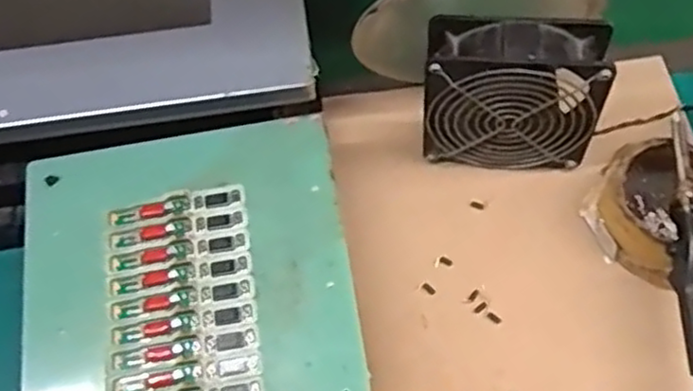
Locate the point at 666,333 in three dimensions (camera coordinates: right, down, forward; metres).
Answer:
(0.212, 0.092, 0.457)

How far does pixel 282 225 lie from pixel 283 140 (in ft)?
0.21

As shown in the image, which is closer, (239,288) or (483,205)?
(239,288)

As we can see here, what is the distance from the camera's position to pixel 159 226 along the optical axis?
1.599ft

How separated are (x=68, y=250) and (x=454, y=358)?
0.912 ft

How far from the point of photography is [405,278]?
49.6 cm

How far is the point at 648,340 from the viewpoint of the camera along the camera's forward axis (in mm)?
455

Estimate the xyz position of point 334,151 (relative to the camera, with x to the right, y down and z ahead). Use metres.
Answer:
(-0.009, -0.035, 0.551)

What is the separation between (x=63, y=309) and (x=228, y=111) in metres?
0.18

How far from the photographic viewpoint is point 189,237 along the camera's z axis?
0.48 metres

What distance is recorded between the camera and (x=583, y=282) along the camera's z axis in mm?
483

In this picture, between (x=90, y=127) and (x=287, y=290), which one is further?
(x=90, y=127)

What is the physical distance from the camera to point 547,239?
50.1cm

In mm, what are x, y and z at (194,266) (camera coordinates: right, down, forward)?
(-103, 48, 473)

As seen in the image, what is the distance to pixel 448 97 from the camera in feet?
1.54

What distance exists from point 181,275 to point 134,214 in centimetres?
6.0

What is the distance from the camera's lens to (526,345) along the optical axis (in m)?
0.46

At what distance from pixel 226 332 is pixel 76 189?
157 millimetres

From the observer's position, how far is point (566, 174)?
528 mm

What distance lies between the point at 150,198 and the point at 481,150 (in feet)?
0.80

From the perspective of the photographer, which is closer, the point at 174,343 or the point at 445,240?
the point at 174,343
